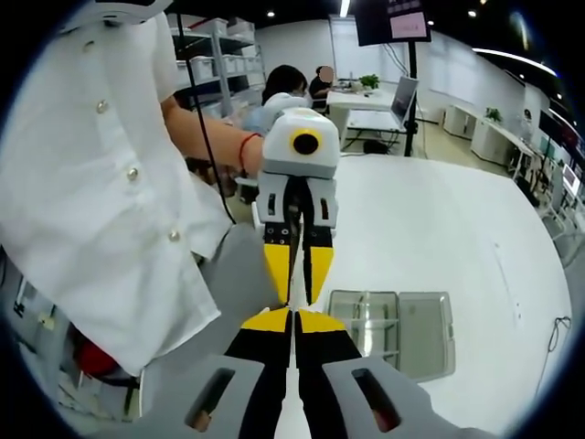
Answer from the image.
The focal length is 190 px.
Between the point at (298, 125) and the point at (431, 176), how much farther out is the latter? A rough figure will do.
Answer: 429 millimeters
The point at (431, 176) to the point at (367, 227), how far? A rough figure will do.
Answer: 413 millimeters
Please determine whether the point at (248, 165) is closer to the camera than the point at (367, 227). Write 1 for yes and 0 for no.
Answer: 1
Estimate, in the real 3D scene, the distance from the point at (298, 125) to the point at (370, 80). A rough figure will do.
Answer: 3252 millimeters
Is the point at (370, 80) at less than 5400 millimeters from the camera? Write 1 for yes and 0 for no.
Answer: 1
Looking at this photo, what's the depth of the point at (306, 173)? A rough figure will do.
Answer: 195 millimeters
